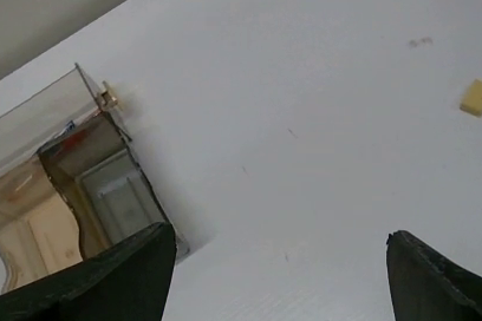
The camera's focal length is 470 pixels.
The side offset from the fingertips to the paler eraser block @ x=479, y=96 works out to 18 cm right.
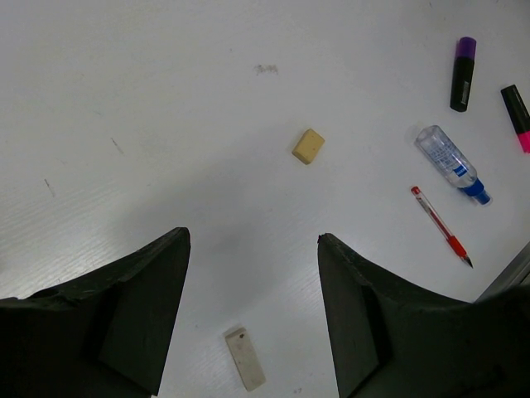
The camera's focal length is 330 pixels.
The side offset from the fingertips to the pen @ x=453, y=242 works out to 25 cm right.
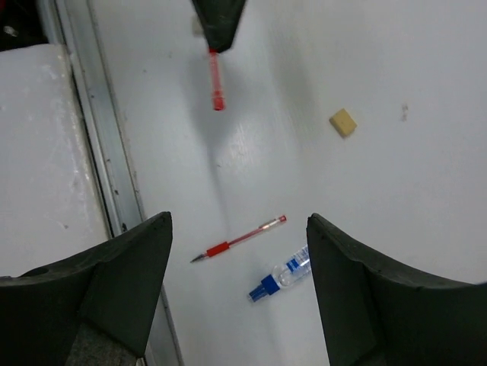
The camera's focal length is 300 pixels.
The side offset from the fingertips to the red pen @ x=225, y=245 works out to 3 cm left.
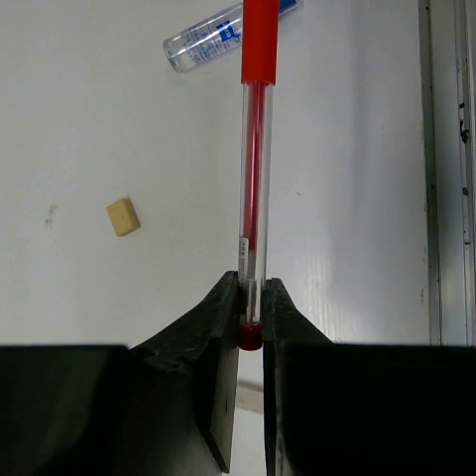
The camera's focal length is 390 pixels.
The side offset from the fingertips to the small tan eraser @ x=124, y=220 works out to 14 cm left.
